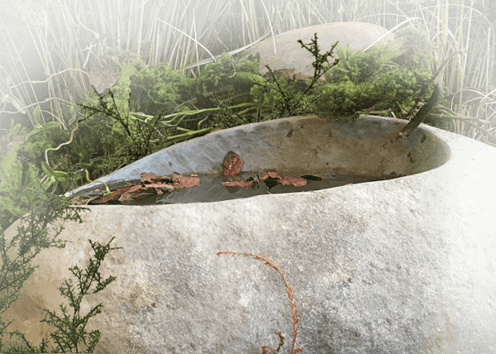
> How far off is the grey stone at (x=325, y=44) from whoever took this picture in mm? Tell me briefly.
The grey stone at (x=325, y=44) sits 877 mm from the camera.
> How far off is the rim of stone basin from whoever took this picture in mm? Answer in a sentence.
The rim of stone basin sits 641 mm from the camera.
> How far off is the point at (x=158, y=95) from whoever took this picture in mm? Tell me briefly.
The point at (x=158, y=95) sits 751 mm from the camera.
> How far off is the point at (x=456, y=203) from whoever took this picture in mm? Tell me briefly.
The point at (x=456, y=203) sits 457 mm from the camera.
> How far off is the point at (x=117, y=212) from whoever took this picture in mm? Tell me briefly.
The point at (x=117, y=212) sits 441 mm from the camera.
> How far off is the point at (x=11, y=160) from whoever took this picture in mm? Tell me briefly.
The point at (x=11, y=160) sits 522 mm from the camera.
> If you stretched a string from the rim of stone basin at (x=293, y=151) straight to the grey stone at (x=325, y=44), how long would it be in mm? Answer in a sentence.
The estimated distance from the grey stone at (x=325, y=44) to the rim of stone basin at (x=293, y=151) is 313 mm.
